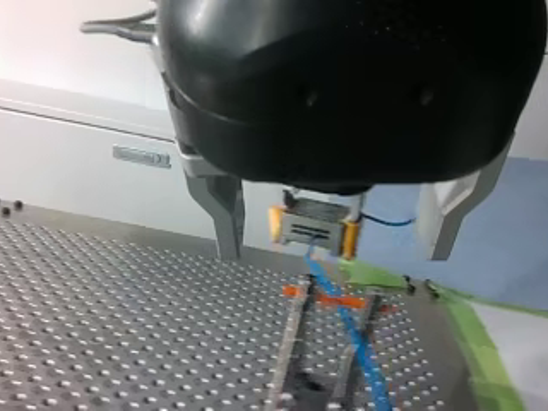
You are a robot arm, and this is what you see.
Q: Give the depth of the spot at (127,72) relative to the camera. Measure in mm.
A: About 1281 millimetres.
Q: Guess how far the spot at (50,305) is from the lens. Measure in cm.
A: About 45.6 centimetres.
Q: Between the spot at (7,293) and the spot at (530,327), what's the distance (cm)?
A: About 55.5 centimetres.
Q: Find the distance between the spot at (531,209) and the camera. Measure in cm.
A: About 89.8 centimetres.
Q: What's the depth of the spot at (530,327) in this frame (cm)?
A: About 60.1 centimetres.
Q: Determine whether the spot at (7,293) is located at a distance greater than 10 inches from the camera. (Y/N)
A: Y.
